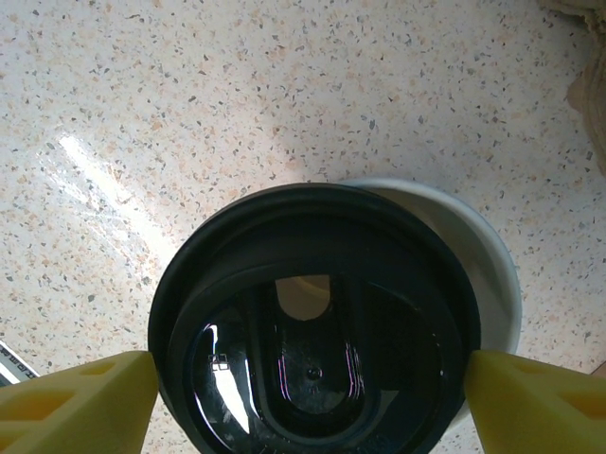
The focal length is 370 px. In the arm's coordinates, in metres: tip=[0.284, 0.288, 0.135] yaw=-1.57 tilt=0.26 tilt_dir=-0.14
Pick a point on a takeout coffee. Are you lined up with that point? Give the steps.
Takeout coffee: pixel (312, 359)
Going straight down, the gripper lands at: (309, 366)
Error right in the image ≈ 0.001 m
Error up in the image ≈ 0.002 m
Image right, in the arm's axes = (cos(yaw), sin(yaw)) = (cos(-1.57), sin(-1.57)) = (0.001, -1.000)
Image up, in the arm's axes = (-sin(yaw), cos(yaw)) = (1.000, 0.001)
Move = error right * image right + error up * image up = 0.001 * (0.001, -1.000) + 0.002 * (1.000, 0.001) = (0.002, -0.001) m
Goal = tip + move = (0.284, 0.288) + (0.002, -0.001) = (0.286, 0.287) m
Distance to move = sqrt(0.002^2 + (-0.001)^2) = 0.002 m
Lined up (within 0.02 m)? 0.002 < 0.02, so yes
